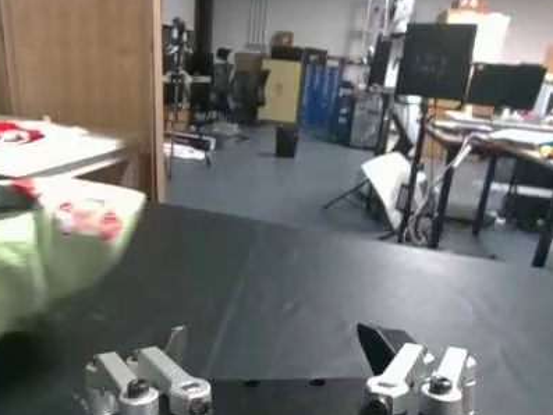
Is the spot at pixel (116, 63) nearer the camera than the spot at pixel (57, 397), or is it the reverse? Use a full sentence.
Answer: Comparing how far the spot at pixel (116, 63) and the spot at pixel (57, 397) are from the camera, the nearer is the spot at pixel (57, 397).
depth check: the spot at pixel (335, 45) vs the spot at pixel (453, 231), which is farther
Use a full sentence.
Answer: Of the spot at pixel (335, 45) and the spot at pixel (453, 231), the camera is farther from the spot at pixel (335, 45).
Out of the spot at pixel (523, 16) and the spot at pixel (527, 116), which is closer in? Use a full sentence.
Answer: Weighing the spot at pixel (523, 16) against the spot at pixel (527, 116) for camera distance, the nearer is the spot at pixel (527, 116).
